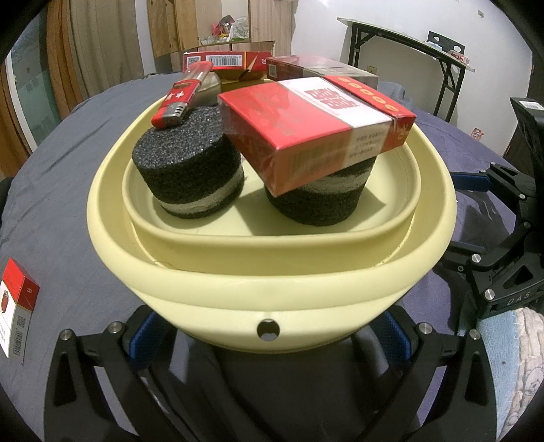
measured distance the spot at (254,364) to the spot at (179,200) (centimeters): 9.2
depth reading for the spot at (179,200) (centimeters): 10.4
the spot at (89,249) camera range (centimeters): 11.0
the spot at (254,364) camera range (centimeters): 8.5
depth reading for the spot at (343,303) (centimeters): 6.3
